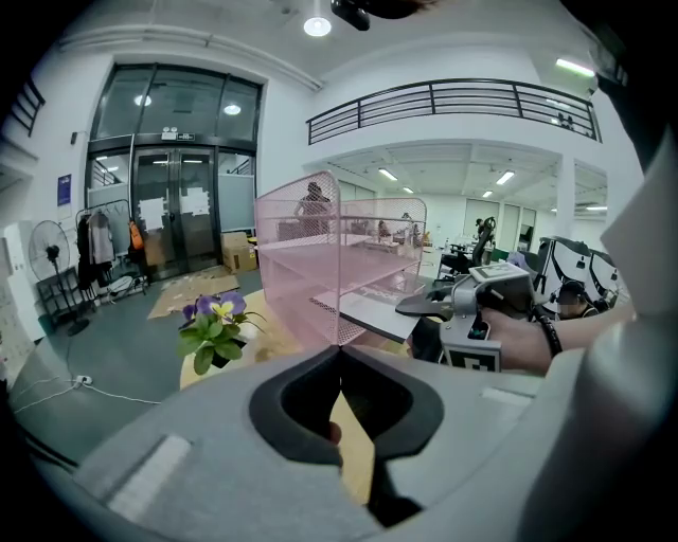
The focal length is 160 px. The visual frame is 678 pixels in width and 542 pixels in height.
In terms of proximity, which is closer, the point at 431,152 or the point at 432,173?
the point at 431,152

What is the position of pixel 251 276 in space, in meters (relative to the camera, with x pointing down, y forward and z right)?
(0.110, 2.517, -1.453)

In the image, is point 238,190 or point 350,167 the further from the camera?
point 350,167

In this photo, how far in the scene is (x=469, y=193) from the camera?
480.5cm

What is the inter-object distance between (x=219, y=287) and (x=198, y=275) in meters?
0.93

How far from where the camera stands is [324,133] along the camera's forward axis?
3228 millimetres

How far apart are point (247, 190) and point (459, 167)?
518.4 cm

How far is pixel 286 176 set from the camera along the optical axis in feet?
11.46

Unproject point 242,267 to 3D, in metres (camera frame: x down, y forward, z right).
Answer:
(-0.056, 2.669, -1.741)

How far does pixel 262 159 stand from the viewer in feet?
9.51

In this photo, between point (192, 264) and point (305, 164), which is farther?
point (305, 164)

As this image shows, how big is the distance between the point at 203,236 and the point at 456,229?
8.11 m

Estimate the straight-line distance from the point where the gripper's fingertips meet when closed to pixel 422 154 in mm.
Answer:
4276

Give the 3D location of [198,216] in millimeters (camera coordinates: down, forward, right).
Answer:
(-1057, 2453, -2709)

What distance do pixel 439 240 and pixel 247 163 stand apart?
7.11m

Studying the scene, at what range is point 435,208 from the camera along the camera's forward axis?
5727 millimetres

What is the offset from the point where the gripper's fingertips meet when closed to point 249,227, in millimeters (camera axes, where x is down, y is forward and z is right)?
(-1072, 3294, -2066)

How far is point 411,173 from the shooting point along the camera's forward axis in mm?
4308

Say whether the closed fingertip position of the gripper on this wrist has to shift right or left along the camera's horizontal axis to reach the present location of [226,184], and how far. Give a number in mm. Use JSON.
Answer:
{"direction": "left", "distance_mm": 2347}

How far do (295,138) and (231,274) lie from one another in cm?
361.0

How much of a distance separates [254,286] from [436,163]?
15.839 feet

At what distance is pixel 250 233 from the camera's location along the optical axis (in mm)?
3489

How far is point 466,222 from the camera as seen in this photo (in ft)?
17.65

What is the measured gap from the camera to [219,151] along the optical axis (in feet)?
7.82
